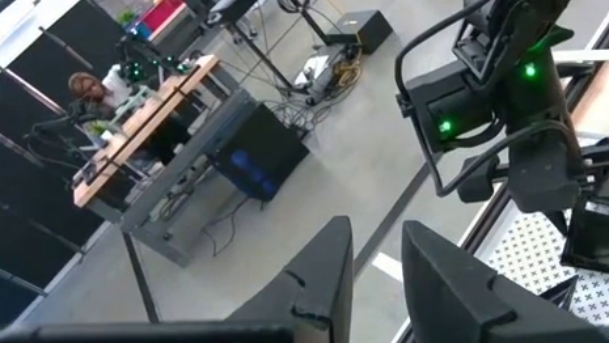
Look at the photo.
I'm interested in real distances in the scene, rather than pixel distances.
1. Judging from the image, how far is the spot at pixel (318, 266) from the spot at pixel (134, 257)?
~4.33 m
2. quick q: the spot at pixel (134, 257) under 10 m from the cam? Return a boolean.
True
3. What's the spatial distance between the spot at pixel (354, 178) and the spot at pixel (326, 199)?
~0.21 m
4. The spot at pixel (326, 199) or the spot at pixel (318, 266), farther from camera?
The spot at pixel (326, 199)
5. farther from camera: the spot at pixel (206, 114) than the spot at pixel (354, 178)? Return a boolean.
True
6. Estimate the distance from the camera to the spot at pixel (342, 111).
~3.08 m
